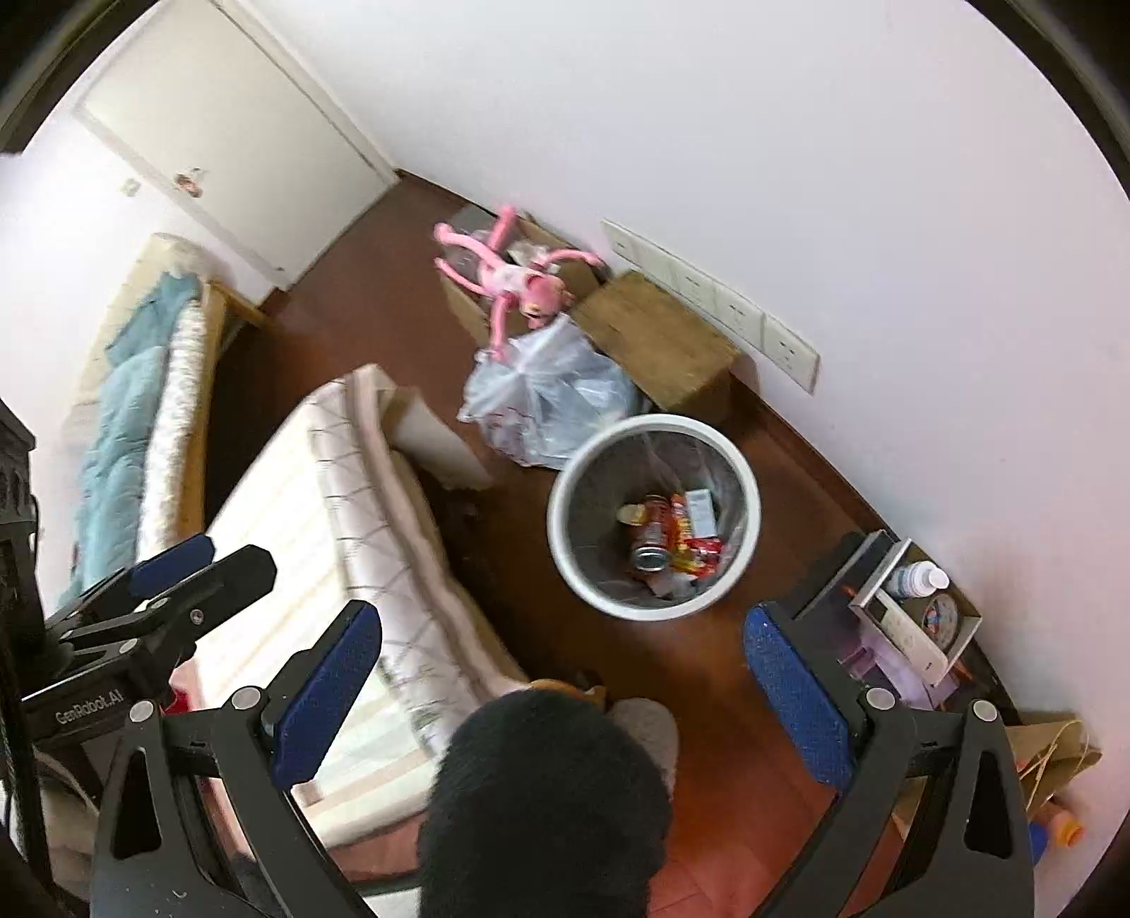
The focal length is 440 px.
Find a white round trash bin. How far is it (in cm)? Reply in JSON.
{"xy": [649, 454], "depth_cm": 58.7}
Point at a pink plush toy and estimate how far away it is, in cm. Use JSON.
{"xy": [531, 291], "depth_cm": 73.8}
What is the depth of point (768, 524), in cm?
68.4
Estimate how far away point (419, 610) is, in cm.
42.0
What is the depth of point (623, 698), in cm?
67.3
